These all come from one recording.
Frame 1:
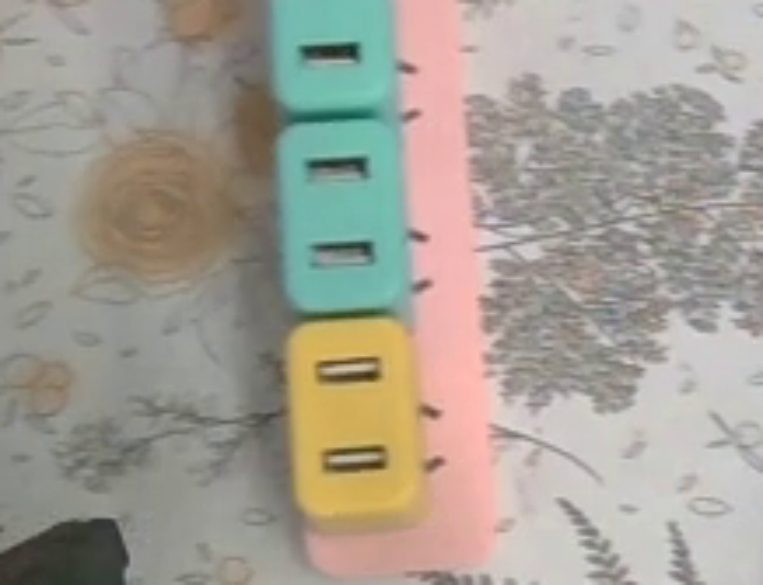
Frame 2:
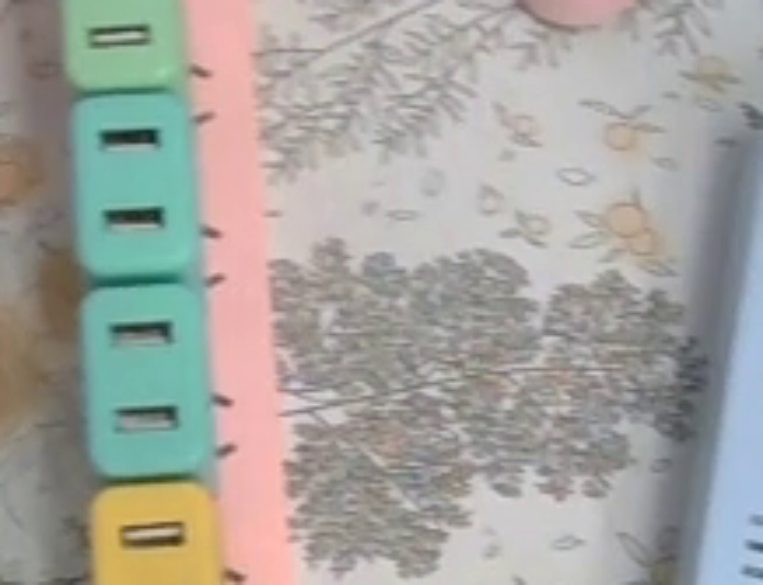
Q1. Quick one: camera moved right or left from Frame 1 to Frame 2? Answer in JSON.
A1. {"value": "right"}

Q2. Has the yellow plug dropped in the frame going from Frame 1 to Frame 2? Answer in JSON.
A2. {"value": "yes"}

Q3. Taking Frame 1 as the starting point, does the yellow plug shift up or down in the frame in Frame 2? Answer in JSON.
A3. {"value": "down"}

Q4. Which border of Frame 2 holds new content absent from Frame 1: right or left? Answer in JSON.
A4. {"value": "right"}

